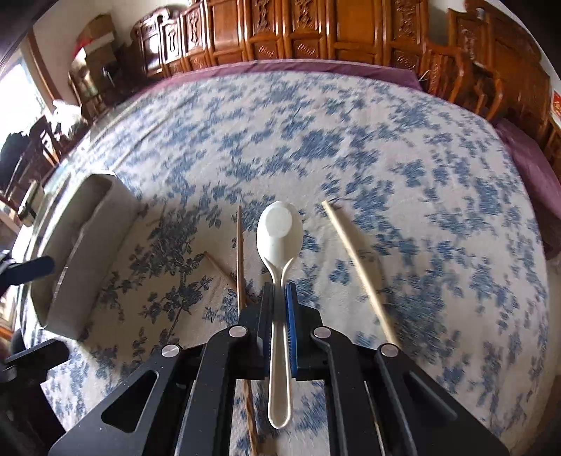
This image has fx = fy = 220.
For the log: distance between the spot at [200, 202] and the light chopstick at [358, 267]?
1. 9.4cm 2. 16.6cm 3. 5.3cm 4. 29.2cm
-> 2.
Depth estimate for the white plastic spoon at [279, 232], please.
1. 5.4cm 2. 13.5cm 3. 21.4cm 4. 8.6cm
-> 2.
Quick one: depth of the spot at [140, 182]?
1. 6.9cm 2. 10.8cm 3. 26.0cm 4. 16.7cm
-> 3.
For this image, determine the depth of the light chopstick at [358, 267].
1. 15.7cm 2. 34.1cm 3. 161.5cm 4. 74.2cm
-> 1.
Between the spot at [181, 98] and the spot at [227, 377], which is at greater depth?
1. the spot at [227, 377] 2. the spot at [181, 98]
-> 2.
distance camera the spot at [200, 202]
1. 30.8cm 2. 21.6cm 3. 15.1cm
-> 2.
